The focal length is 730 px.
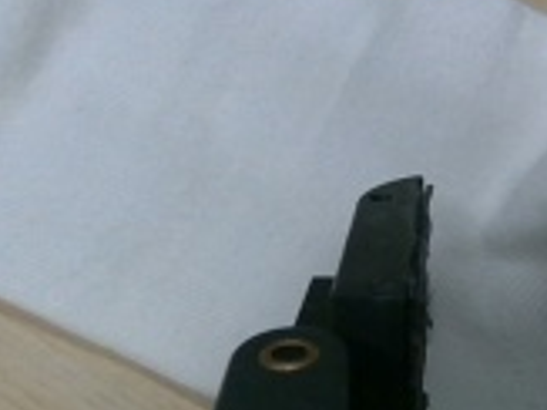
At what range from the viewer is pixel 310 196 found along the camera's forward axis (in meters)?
0.106

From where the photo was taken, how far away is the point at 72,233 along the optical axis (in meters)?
0.126

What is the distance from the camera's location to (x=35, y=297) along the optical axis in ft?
0.416

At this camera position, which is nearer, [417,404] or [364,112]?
[417,404]

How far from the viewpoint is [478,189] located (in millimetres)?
99

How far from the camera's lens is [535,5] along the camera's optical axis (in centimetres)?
13.2

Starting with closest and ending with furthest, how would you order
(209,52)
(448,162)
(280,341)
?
1. (280,341)
2. (448,162)
3. (209,52)

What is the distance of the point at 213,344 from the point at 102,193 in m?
0.027

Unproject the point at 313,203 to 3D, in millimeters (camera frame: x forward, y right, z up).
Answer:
(105, 6, 0)

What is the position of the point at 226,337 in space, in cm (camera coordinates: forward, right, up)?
(10.2, -0.6, -1.8)

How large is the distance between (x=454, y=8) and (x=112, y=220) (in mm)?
64

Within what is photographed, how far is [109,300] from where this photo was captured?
4.87 inches

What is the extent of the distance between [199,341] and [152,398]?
0.039 feet

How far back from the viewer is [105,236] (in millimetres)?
122

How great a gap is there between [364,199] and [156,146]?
0.040m

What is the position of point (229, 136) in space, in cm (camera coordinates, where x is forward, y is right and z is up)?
(11.6, -0.6, 1.1)

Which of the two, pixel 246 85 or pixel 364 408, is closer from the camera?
pixel 364 408

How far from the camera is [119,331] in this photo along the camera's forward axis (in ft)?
0.397

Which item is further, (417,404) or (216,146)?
(216,146)

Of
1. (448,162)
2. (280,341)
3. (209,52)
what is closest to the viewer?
(280,341)

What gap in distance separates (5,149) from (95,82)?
17 millimetres

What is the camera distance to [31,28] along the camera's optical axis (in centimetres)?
13.4

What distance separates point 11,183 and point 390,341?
6.9cm
